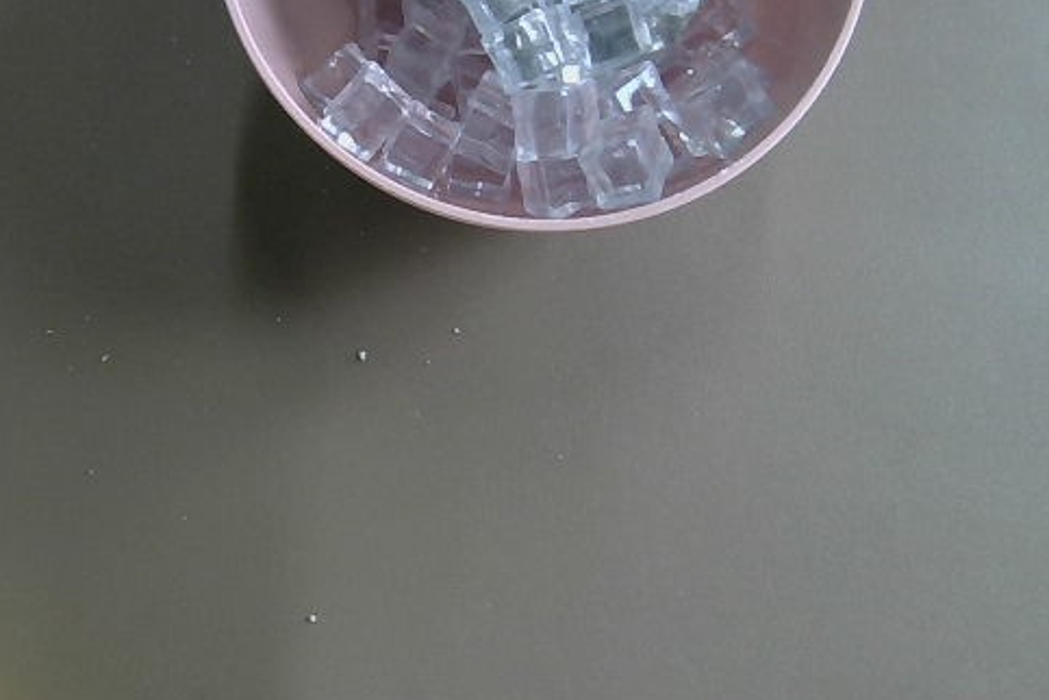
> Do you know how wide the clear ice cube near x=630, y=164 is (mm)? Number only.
26
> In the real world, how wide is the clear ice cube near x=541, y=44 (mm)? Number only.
21
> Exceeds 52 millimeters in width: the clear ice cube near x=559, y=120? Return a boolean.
false
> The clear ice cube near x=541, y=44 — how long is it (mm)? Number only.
31
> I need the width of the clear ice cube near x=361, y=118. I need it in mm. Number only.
27
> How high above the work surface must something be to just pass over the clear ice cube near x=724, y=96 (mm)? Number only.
81
